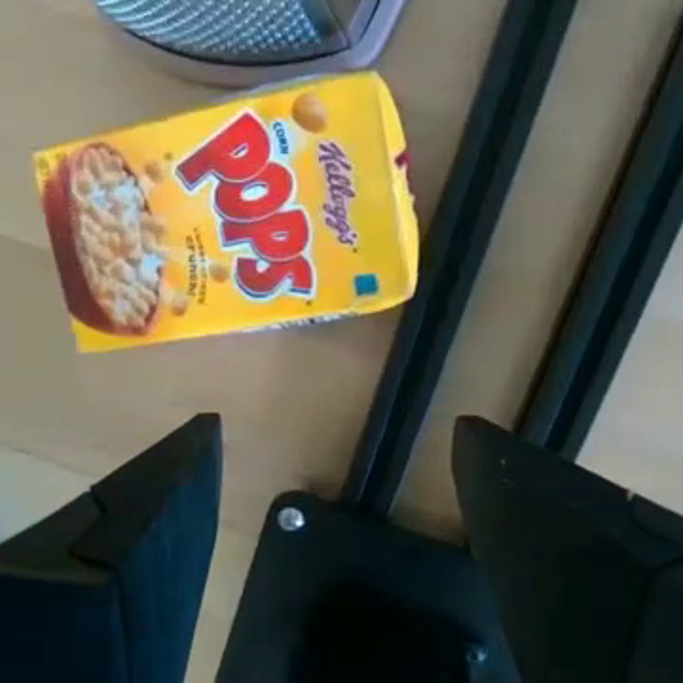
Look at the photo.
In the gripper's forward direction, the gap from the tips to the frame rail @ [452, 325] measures 11 cm.
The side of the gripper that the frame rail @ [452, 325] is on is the right.
